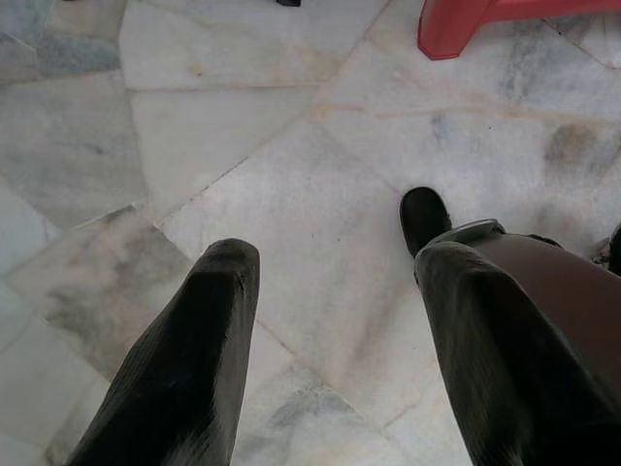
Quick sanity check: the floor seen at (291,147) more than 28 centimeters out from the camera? Yes.
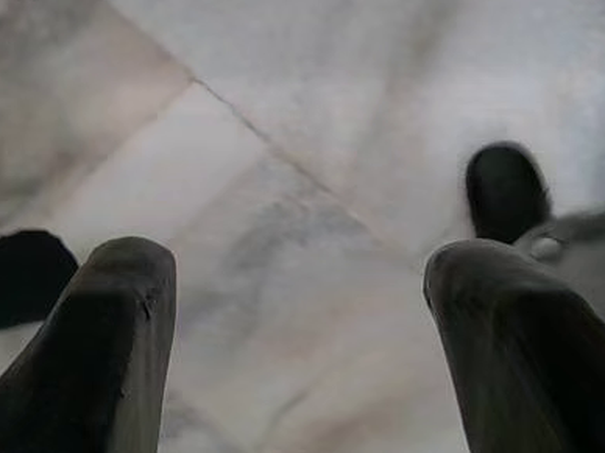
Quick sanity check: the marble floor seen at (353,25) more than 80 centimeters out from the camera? No.
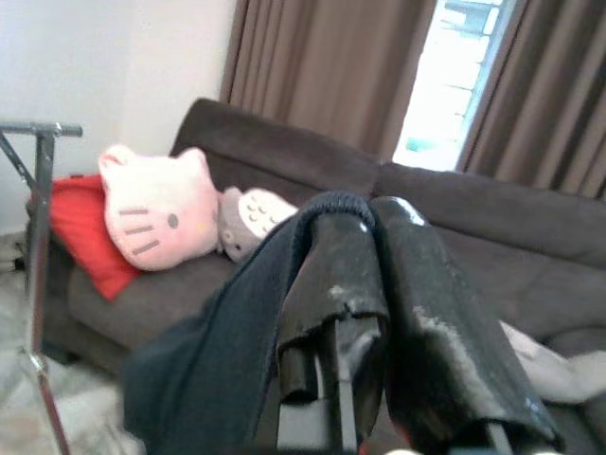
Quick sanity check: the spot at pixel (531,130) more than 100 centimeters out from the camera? Yes.
